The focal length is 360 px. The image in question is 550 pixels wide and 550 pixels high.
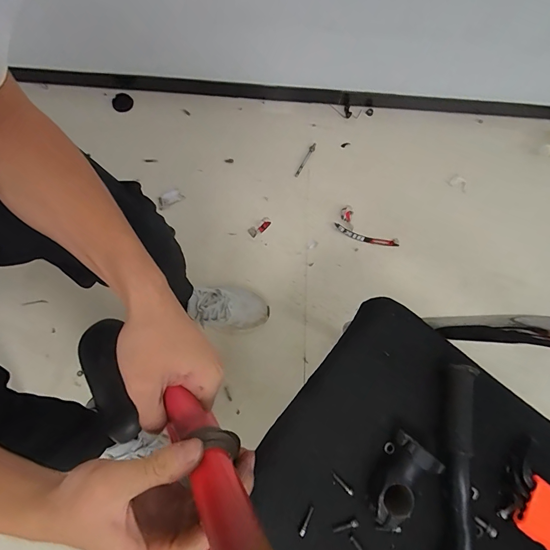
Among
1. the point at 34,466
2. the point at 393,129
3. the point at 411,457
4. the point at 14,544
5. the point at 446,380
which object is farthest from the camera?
the point at 393,129

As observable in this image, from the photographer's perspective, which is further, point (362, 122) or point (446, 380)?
point (362, 122)

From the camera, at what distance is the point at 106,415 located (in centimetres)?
54.0

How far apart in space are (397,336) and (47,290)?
812 mm

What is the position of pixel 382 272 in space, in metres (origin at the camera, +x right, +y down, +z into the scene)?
(0.272, -0.006, 0.903)

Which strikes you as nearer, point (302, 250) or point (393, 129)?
point (302, 250)

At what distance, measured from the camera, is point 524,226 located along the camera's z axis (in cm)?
95.4

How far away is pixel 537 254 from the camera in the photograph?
2.958 ft

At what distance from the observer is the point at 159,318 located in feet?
0.89

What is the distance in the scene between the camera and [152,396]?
25.7 cm

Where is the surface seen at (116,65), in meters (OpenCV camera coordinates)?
(-0.420, -0.556, 0.950)

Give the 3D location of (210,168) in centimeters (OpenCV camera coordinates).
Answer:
(-17.3, -28.6, 95.9)

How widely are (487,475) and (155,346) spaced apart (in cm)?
37.3

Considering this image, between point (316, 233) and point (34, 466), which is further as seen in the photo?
point (316, 233)

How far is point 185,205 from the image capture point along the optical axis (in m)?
0.93

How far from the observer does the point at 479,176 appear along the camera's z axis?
1.00 metres

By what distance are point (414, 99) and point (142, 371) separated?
41.12 inches

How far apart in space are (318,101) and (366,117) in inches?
5.91

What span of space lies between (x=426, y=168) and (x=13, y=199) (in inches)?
38.47

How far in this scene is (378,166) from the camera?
998mm

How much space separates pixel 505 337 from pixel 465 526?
0.604 ft

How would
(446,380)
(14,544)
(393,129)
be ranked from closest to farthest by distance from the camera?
1. (446,380)
2. (14,544)
3. (393,129)

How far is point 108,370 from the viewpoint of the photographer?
571 millimetres
